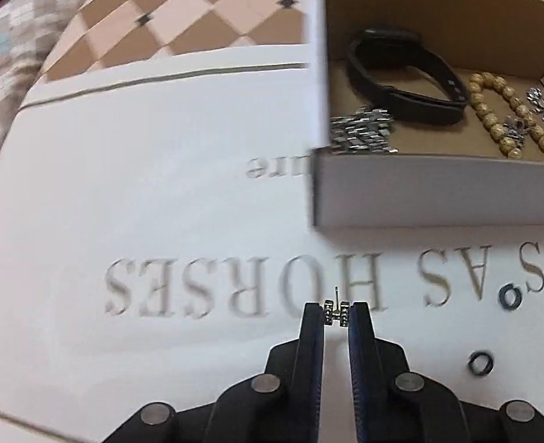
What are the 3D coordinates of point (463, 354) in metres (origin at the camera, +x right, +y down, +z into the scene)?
(0.089, 0.064, 0.144)

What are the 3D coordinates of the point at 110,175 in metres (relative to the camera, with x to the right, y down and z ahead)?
(-0.099, -0.027, 0.201)

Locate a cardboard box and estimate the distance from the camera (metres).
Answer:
[447, 191], 0.129 metres

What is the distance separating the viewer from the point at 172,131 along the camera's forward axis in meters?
0.206

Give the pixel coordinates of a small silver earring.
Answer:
(337, 311)

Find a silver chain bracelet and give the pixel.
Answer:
[363, 129]

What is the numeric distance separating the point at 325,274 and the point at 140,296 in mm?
94

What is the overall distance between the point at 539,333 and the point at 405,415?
13.4 cm

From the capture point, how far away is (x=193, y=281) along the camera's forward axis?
0.172 meters

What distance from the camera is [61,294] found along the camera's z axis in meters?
0.177

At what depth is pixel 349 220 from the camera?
0.162m

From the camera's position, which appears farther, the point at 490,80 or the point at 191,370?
the point at 490,80

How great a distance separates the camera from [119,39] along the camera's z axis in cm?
24.9

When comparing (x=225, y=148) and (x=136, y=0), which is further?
(x=136, y=0)

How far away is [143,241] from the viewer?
0.600 ft

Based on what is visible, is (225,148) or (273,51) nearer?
(225,148)

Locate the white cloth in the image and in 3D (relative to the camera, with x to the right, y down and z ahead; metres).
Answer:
[156, 184], at (-0.066, -0.020, 0.194)

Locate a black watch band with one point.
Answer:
(407, 78)

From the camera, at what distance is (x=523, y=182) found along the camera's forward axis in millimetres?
116

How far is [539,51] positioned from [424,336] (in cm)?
20.2

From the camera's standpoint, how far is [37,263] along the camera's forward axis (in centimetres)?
18.6

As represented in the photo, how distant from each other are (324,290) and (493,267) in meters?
0.088
